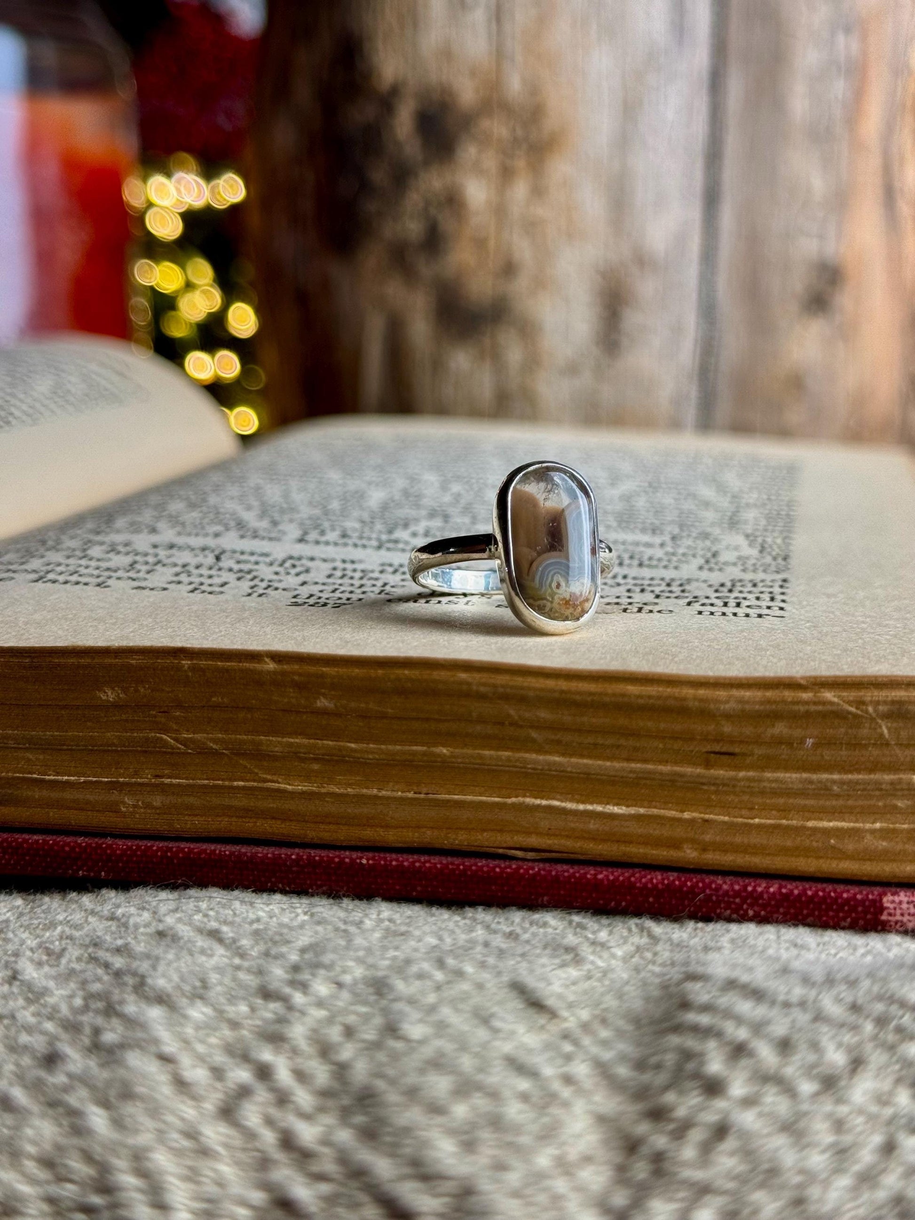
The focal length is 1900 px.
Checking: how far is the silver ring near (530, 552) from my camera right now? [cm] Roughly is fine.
roughly 20 centimetres

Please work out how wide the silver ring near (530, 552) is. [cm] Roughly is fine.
roughly 2 centimetres

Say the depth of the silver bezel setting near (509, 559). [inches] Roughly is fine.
roughly 8 inches

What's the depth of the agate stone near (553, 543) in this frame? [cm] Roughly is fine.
roughly 20 centimetres

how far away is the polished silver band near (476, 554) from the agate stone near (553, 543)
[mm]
roughly 10 millimetres

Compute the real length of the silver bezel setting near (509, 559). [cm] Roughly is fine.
roughly 2 centimetres

